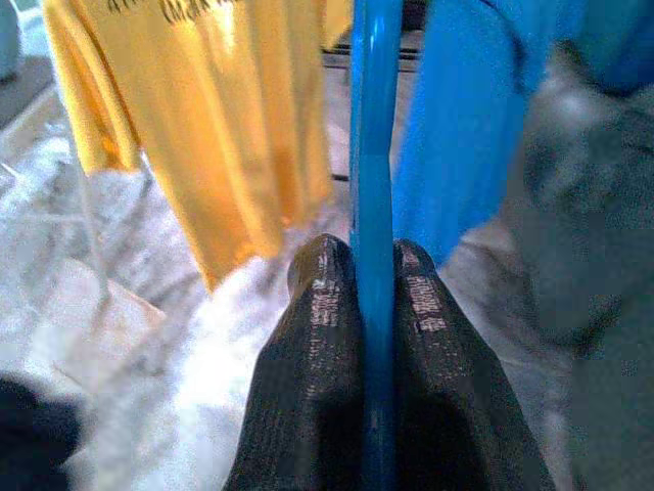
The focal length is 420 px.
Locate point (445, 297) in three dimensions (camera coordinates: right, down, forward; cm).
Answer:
(2.0, 1.0, 7.2)

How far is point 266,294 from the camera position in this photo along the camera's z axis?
0.930 m

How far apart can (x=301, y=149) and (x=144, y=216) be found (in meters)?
0.595

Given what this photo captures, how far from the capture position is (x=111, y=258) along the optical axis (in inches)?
39.48

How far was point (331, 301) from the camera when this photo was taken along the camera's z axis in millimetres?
68

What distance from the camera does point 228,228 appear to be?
725 millimetres

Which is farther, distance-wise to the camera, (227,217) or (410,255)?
(227,217)

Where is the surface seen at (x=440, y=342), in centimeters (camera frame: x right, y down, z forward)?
(1.7, 1.6, 6.3)

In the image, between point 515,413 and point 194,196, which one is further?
point 194,196

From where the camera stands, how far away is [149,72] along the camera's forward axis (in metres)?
0.493

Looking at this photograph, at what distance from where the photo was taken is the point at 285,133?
2.172ft

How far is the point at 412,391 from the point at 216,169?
0.612m

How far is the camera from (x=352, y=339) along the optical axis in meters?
0.063

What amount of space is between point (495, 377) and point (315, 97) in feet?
2.140

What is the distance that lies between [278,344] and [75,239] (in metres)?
1.161

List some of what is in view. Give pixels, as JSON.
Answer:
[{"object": "blue plastic hanger", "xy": [375, 122]}]

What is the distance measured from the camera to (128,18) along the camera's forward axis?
45.1 centimetres

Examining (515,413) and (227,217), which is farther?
(227,217)
